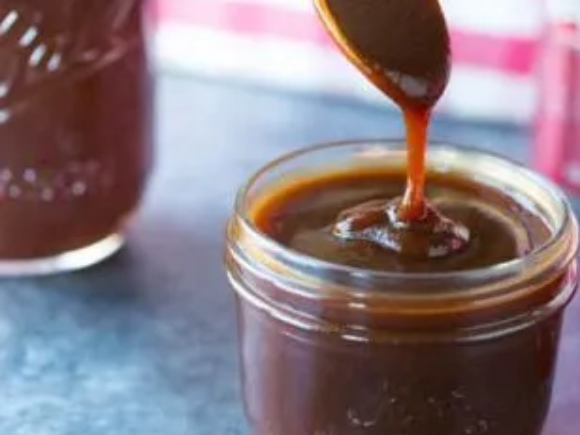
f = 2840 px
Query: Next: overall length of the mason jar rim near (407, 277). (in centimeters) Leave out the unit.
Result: 8.0
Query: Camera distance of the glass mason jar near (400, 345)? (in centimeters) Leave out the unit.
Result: 65.9
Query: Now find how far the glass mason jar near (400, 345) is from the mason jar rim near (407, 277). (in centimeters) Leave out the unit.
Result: 1.7
